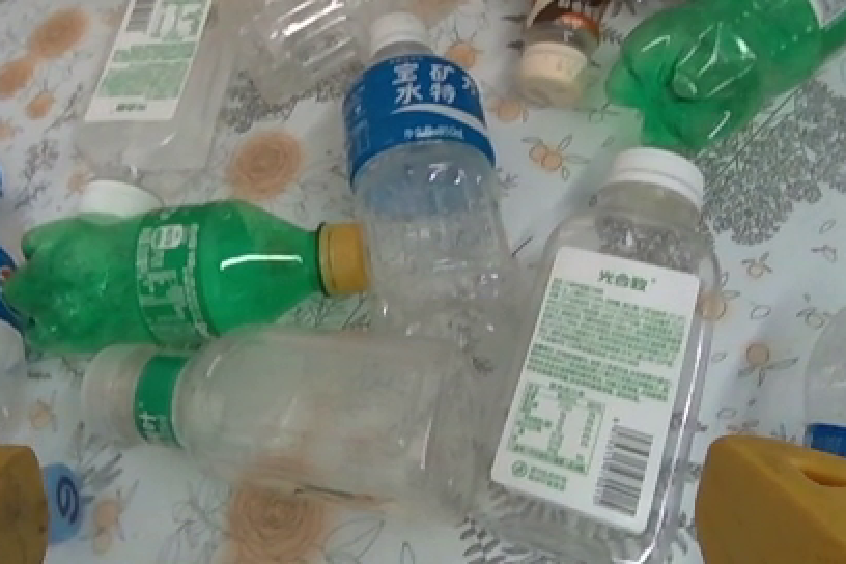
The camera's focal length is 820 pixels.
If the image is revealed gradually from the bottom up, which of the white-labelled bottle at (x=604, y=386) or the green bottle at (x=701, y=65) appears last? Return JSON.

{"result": "the green bottle"}

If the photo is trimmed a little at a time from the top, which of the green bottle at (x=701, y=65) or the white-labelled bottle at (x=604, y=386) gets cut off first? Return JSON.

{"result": "the green bottle"}

